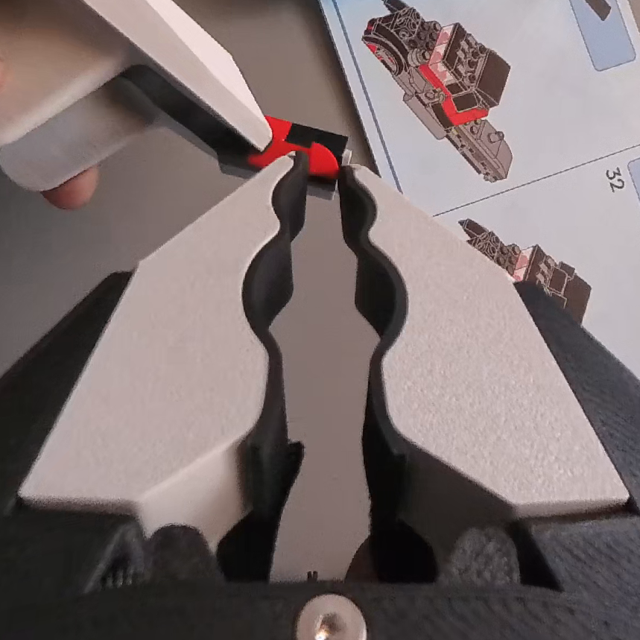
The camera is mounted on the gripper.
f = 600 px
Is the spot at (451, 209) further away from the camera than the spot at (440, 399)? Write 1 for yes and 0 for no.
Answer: 1
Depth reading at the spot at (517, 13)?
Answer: That's 22.6 centimetres.
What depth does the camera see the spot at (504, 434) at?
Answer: I'd say 7.5 centimetres.
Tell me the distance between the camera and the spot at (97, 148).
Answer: It's about 17.1 centimetres away.
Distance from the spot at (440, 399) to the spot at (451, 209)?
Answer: Straight line: 16.4 centimetres.
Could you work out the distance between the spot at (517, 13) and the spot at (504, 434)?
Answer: It comes to 21.4 centimetres.
